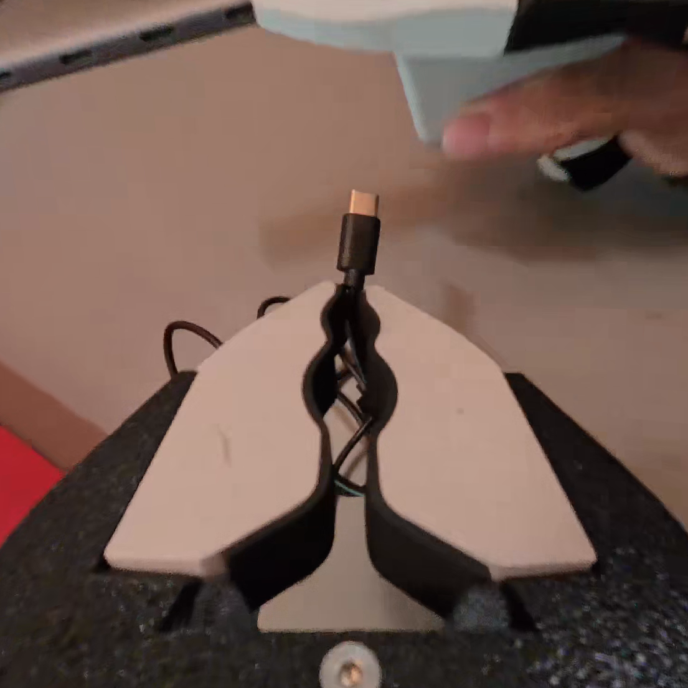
the grey hub seen at (109, 25) to pixel (129, 492) straight line: 109 mm
range to pixel (662, 238): 203 mm
the grey hub seen at (109, 25) depth: 118 mm
pixel (530, 261) depth: 212 mm
